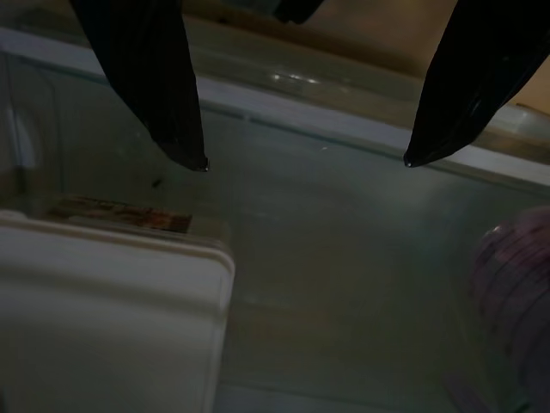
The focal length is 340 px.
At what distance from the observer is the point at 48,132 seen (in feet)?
0.706

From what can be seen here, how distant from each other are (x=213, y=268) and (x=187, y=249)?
0.063ft

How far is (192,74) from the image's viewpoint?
8.6 centimetres

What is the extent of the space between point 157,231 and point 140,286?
3.7 centimetres

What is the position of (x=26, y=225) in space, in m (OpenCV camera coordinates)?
(-0.136, 0.007, 0.184)

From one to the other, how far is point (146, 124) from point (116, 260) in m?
0.136

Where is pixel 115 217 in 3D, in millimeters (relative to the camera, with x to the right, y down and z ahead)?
(-95, 3, 202)

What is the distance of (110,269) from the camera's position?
7.77 inches

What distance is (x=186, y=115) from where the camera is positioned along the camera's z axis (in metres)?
0.086

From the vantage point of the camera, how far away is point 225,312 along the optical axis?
0.220 m

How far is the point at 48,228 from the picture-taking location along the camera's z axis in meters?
0.184

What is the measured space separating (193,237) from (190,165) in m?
0.104

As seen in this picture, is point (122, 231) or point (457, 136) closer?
point (457, 136)

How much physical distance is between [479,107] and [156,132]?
0.246 ft

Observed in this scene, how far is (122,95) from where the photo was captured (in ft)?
0.246

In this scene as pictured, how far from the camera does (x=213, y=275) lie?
203 millimetres

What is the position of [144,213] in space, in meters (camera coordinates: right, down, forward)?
(-0.081, 0.001, 0.212)

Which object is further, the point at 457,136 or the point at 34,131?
the point at 34,131

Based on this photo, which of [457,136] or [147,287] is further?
[147,287]

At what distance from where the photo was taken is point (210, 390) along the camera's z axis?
0.856 ft

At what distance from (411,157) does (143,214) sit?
16.3 cm
